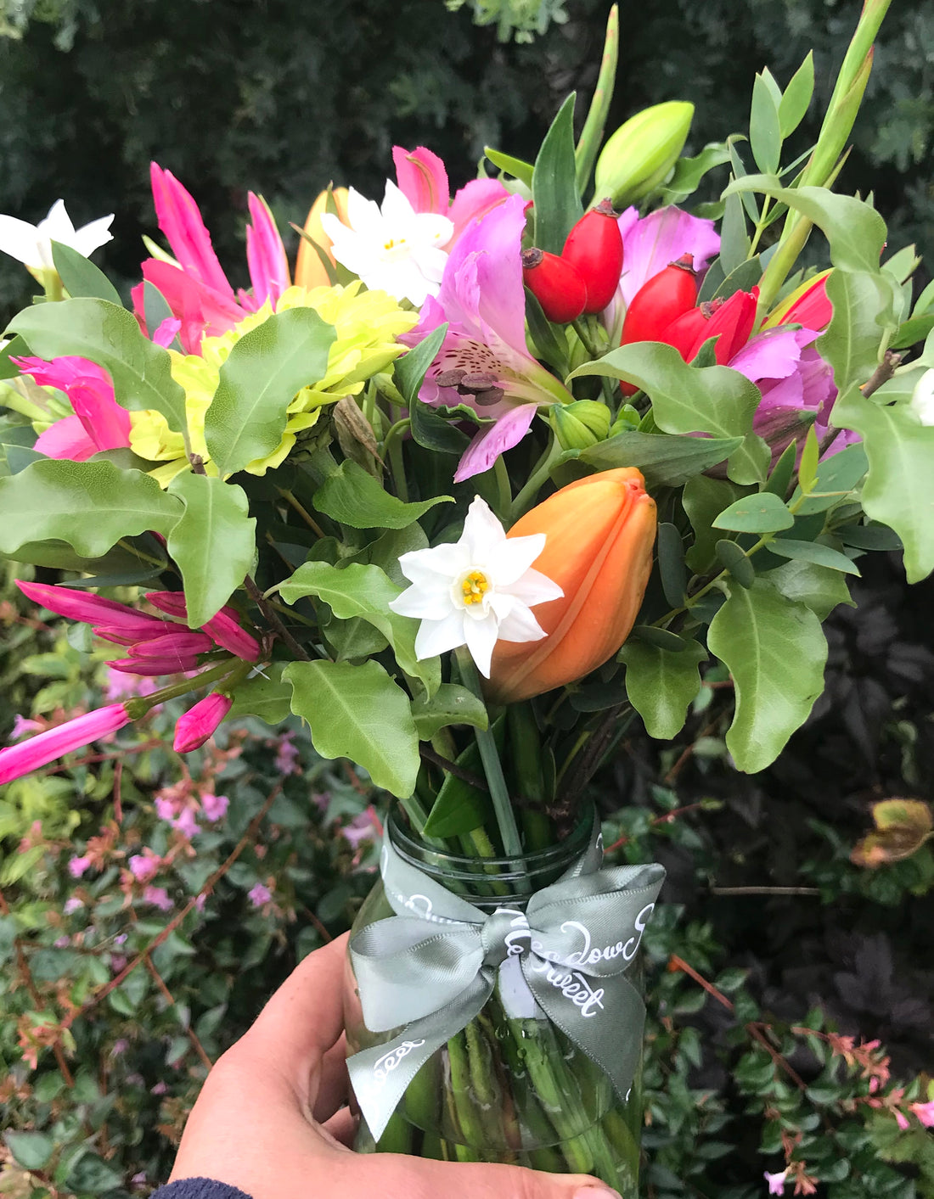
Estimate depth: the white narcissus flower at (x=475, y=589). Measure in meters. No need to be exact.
0.31 meters

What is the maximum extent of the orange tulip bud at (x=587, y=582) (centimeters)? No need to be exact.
7 centimeters

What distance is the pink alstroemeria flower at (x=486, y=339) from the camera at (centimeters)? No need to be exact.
34 centimeters

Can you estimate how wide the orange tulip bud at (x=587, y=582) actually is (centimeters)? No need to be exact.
4 centimeters

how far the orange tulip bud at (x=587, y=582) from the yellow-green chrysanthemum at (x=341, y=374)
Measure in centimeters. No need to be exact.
8 centimeters

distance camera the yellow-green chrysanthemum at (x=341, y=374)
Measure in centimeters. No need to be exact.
31 centimeters

